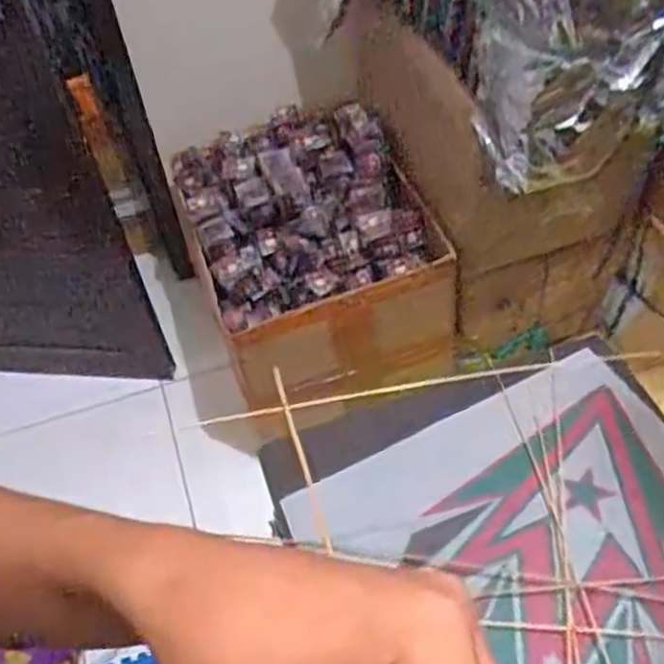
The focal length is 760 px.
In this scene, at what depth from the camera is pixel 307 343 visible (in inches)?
54.18

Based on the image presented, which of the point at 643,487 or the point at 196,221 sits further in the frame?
the point at 196,221

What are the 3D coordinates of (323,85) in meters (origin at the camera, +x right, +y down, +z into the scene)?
(-0.018, -0.499, 1.540)

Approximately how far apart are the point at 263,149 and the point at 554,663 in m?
1.19

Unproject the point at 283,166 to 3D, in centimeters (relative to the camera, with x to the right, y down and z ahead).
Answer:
(-9.8, -33.0, 151.3)

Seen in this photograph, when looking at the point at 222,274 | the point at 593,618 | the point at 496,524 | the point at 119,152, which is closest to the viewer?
the point at 593,618

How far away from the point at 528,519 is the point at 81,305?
1.52m

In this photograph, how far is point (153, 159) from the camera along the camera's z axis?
6.006 feet

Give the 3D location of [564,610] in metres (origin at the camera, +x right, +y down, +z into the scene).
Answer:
(0.197, 0.237, 0.639)

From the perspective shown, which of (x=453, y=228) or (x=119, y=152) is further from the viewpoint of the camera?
(x=119, y=152)

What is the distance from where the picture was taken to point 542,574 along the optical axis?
66.2 cm

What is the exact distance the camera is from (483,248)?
1411 mm

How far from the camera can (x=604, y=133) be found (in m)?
1.10

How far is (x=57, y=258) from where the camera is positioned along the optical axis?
1858 millimetres

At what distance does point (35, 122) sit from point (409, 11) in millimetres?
772

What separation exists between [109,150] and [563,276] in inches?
43.16

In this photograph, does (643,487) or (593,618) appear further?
(643,487)

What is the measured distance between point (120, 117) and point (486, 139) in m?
1.02

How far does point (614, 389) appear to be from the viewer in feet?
2.55

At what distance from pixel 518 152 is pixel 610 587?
666 mm

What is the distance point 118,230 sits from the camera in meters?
1.82

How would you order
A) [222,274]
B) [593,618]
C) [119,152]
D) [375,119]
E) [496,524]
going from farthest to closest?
1. [119,152]
2. [375,119]
3. [222,274]
4. [496,524]
5. [593,618]

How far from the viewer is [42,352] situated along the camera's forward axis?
1946 millimetres
